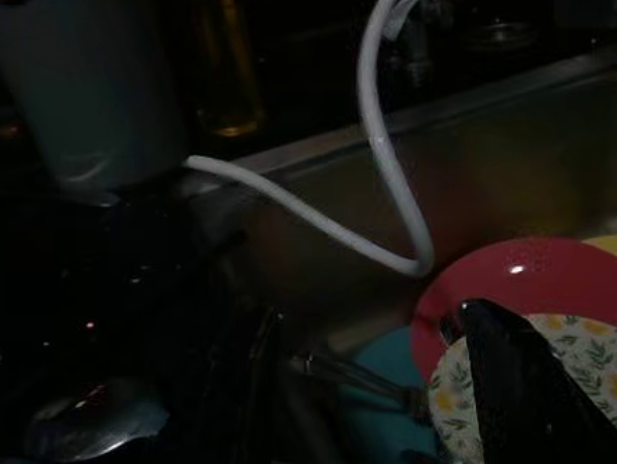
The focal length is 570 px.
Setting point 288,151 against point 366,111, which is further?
point 288,151

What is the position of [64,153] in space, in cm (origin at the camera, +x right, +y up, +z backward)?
(-17.5, 5.6, -41.4)

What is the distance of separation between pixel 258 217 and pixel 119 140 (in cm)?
12.2

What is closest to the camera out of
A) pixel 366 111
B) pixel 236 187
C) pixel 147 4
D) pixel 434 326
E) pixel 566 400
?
pixel 566 400

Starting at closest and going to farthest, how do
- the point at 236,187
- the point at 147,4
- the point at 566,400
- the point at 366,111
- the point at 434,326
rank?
1. the point at 566,400
2. the point at 366,111
3. the point at 147,4
4. the point at 236,187
5. the point at 434,326

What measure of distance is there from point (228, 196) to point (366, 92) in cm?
16.0

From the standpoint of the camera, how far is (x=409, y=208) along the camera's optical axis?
0.339 metres

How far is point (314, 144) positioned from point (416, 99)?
0.375 feet

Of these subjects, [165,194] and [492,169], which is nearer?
[165,194]

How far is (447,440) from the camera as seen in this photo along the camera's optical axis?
410 mm

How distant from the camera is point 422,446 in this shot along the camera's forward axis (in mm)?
435

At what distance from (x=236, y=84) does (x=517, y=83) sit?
271 millimetres

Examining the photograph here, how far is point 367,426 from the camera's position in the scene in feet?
1.514

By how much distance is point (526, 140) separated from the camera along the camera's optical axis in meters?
0.553

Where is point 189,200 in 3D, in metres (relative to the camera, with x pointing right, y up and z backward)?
(-0.096, 0.025, -0.459)

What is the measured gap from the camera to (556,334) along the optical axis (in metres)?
0.479

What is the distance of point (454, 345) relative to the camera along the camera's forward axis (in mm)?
495

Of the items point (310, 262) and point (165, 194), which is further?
point (310, 262)

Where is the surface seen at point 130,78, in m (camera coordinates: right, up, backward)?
(-0.124, 0.106, -0.400)

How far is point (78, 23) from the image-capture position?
373 millimetres

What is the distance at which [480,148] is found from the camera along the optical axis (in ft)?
1.772

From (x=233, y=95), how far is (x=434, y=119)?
183mm

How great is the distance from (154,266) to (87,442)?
0.133 m
